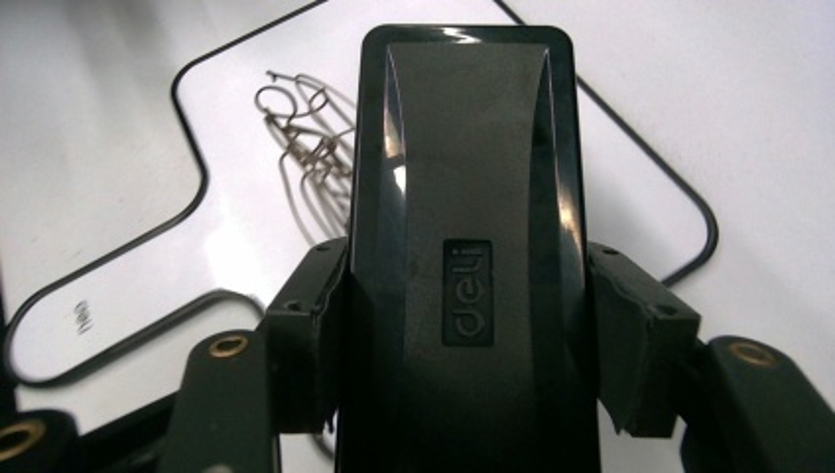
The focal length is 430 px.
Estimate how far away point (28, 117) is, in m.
0.22
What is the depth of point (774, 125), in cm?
16.9
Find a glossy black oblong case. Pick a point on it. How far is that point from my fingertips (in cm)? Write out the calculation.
Where the fingertips would meet: at (450, 261), depth: about 11.2 cm
Glossy black oblong case: at (467, 363), depth: about 7.1 cm
Ahead = object depth - fingertip depth = 7.1 - 11.2 = -4.1 cm
Right of the fingertips: about 0.0 cm
Down from the fingertips: about 1.5 cm
Straight-line distance = sqrt(ahead^2 + right^2 + down^2) = sqrt((-4.1)^2 + 0.0^2 + 1.5^2) = 4.4 cm
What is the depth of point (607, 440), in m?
0.13
